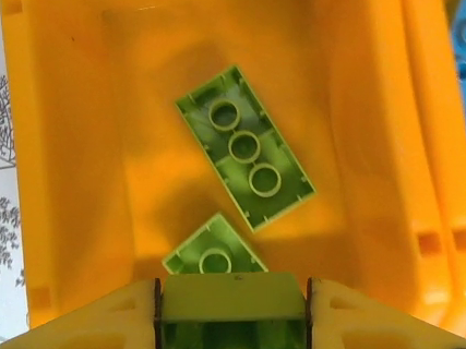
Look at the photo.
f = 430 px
**Give me the width of the lime green lego seen at 260,171, please. [metres]**
0.030 metres

